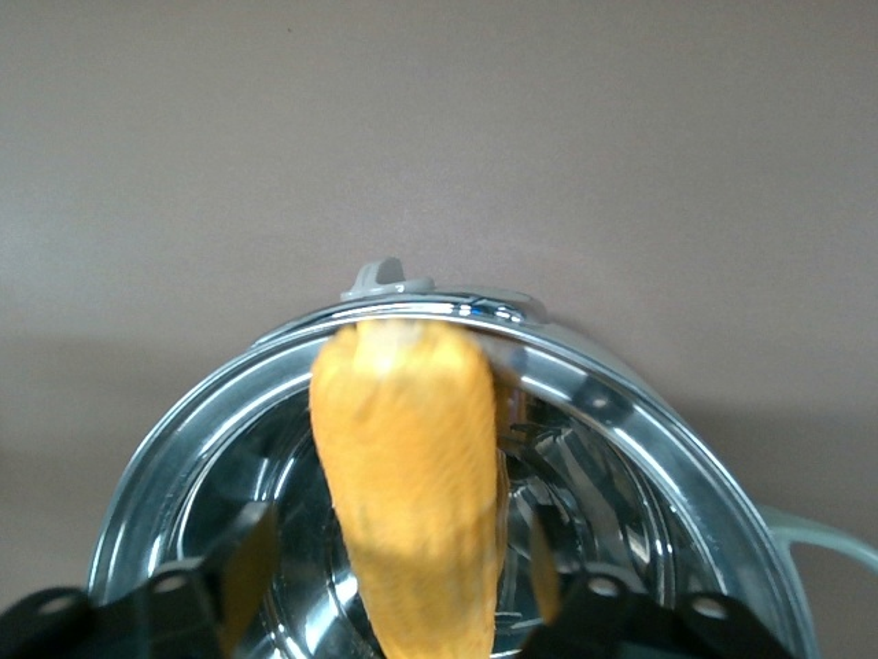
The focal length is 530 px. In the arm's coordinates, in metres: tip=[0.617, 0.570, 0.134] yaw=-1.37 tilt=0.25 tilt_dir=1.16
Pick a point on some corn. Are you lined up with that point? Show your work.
Corn: at (405, 481)
Where the gripper would land: (407, 525)
Offset right in the picture ~ 0.004 m
Offset up in the picture ~ 0.018 m
Picture right, in the arm's axes = (cos(yaw), sin(yaw)) = (cos(-1.37), sin(-1.37)) = (0.199, -0.980)
Picture up, in the arm's axes = (-sin(yaw), cos(yaw)) = (0.980, 0.199)
Move = offset right * picture right + offset up * picture up = 0.004 * (0.199, -0.980) + 0.018 * (0.980, 0.199) = (0.018, 0.000) m
New position = tip + move = (0.617, 0.570) + (0.018, 0.000) = (0.635, 0.570) m
Length of the move = sqrt(0.018**2 + 0.000**2) = 0.018 m
Lined up (within 0.02 m)? 0.018 < 0.02, so yes
